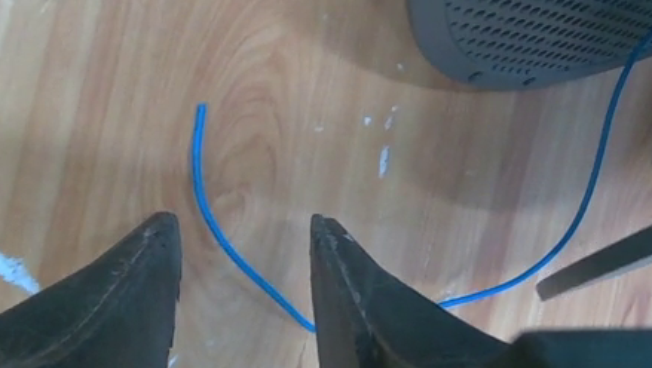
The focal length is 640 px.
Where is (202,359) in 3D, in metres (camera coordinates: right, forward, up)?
(-0.032, 0.163, -0.045)

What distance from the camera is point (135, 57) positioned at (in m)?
0.138

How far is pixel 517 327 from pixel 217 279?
12.0cm

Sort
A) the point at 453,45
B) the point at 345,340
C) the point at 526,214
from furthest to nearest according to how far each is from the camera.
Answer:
the point at 526,214 → the point at 453,45 → the point at 345,340

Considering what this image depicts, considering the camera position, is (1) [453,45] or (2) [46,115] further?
(1) [453,45]

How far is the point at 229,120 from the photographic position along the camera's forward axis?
0.504 feet

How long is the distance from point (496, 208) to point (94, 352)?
0.525 feet

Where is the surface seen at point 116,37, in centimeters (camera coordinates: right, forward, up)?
(-4.6, 13.5, 3.2)

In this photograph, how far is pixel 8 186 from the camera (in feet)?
0.421

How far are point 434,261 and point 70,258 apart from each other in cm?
11.0

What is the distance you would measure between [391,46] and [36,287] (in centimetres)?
10.9

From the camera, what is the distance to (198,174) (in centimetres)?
15.2

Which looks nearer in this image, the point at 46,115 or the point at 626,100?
the point at 46,115

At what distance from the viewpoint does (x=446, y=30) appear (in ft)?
0.473

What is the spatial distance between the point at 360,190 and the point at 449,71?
0.040 m

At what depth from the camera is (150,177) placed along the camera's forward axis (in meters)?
0.146

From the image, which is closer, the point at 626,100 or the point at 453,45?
the point at 453,45

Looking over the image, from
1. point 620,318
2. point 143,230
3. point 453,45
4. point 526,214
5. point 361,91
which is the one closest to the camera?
point 143,230

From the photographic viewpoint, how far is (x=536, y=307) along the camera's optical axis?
0.772 ft

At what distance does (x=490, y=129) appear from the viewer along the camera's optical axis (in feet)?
0.670

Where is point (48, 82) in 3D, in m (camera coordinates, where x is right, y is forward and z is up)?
(-0.058, 0.129, 0.021)

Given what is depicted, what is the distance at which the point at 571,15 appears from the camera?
0.157 m
